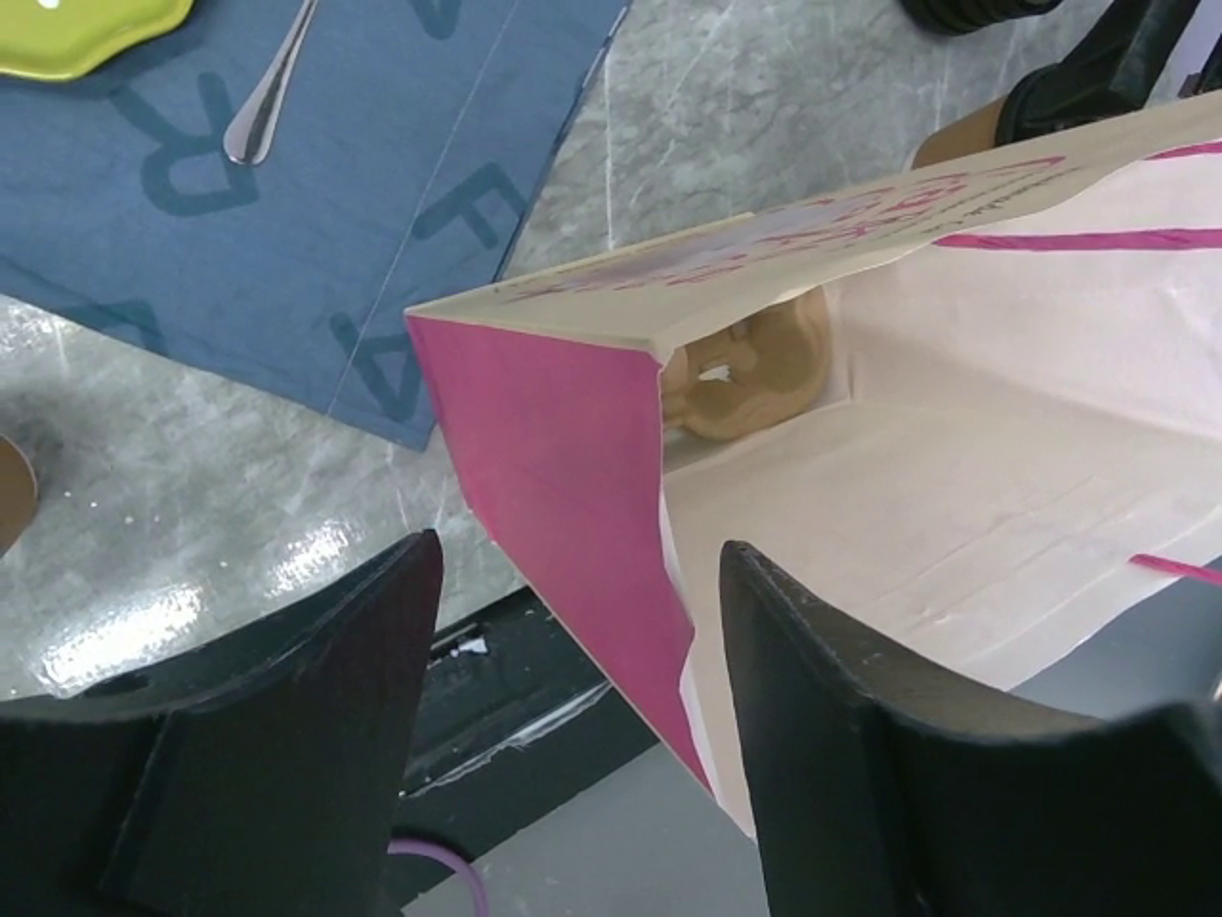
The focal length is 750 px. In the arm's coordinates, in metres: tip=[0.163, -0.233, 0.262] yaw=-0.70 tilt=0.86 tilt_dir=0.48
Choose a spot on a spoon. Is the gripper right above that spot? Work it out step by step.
Spoon: at (252, 128)
Where the gripper would land: (397, 450)
Gap right in the picture ≈ -0.062 m
Gap up in the picture ≈ 0.147 m
Picture right, in the arm's axes = (cos(yaw), sin(yaw)) = (cos(-0.70), sin(-0.70)) = (0.765, -0.644)
Picture up, in the arm's axes = (-sin(yaw), cos(yaw)) = (0.644, 0.765)
Move = gap right × picture right + gap up × picture up = -0.062 × (0.765, -0.644) + 0.147 × (0.644, 0.765) = (0.047, 0.152) m
Goal = tip + move = (0.163, -0.233) + (0.047, 0.152) = (0.210, -0.081) m
Distance to move = √(0.047² + 0.152²) = 0.159 m
Lined up (within 0.02 m)? 0.159 ≥ 0.02, so no
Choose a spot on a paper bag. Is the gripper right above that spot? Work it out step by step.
Paper bag: at (1012, 430)
Where the gripper would land: (397, 450)
Gap right in the picture ≈ 0.222 m
Gap up in the picture ≈ 0.018 m
Picture right, in the arm's axes = (cos(yaw), sin(yaw)) = (cos(-0.70), sin(-0.70)) = (0.765, -0.644)
Picture up, in the arm's axes = (-sin(yaw), cos(yaw)) = (0.644, 0.765)
Move = gap right × picture right + gap up × picture up = 0.222 × (0.765, -0.644) + 0.018 × (0.644, 0.765) = (0.181, -0.129) m
Goal = tip + move = (0.163, -0.233) + (0.181, -0.129) = (0.344, -0.362) m
Distance to move = √(0.181² + (-0.129)²) = 0.222 m
Lined up (within 0.02 m)? 0.222 ≥ 0.02, so no
